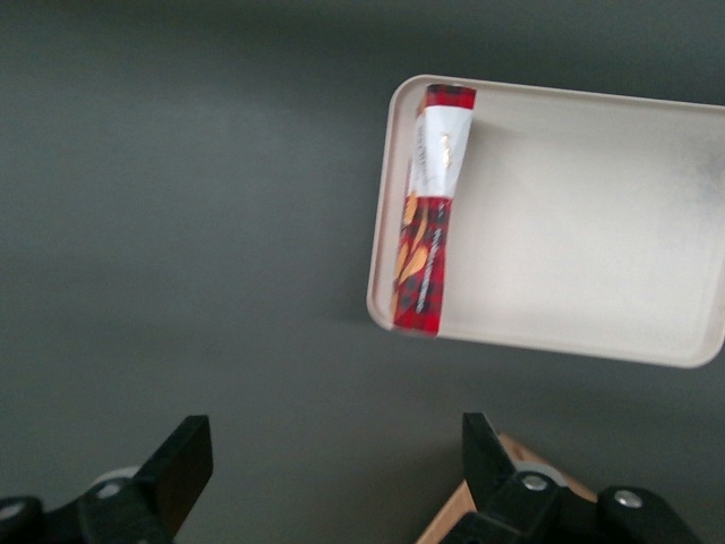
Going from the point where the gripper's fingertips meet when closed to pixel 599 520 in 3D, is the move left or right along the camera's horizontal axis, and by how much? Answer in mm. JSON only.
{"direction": "right", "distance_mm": 64}

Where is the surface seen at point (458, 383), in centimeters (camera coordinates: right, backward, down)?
(10.4, -49.5, 11.9)

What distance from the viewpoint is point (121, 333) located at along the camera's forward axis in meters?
0.514

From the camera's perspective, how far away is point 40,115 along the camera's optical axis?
1.577ft

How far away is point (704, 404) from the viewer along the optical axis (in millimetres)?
478

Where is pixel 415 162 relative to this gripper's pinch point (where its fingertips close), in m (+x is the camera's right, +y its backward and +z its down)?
(0.057, -0.239, -0.158)

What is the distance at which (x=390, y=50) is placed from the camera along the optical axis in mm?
446

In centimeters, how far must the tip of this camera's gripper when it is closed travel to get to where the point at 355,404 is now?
35.6

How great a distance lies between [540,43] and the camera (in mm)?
435

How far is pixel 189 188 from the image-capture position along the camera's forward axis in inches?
18.97

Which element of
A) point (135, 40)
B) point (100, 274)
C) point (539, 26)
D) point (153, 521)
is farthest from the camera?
point (100, 274)

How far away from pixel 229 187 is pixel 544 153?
0.335m

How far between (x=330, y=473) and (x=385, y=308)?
0.212 metres

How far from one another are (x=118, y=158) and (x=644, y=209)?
56.5cm

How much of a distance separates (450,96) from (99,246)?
0.415 metres

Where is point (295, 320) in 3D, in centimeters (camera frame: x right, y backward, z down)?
(-8.0, -49.7, 4.8)

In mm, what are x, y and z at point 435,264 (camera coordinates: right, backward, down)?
(58, -368, -11)

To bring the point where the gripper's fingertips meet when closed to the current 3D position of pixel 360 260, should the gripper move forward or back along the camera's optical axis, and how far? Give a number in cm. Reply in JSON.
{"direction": "forward", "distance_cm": 31.7}

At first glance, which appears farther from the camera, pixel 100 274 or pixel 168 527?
pixel 100 274

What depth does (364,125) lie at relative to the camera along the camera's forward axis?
1.505ft

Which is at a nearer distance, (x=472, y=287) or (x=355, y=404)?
(x=472, y=287)

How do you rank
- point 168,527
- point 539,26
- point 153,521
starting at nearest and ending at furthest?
point 153,521
point 168,527
point 539,26

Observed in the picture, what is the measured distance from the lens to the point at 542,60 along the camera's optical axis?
0.437m

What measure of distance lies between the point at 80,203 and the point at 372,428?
1.377ft

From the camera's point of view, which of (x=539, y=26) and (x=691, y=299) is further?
(x=691, y=299)

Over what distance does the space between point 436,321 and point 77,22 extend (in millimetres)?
485

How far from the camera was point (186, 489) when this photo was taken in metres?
0.128
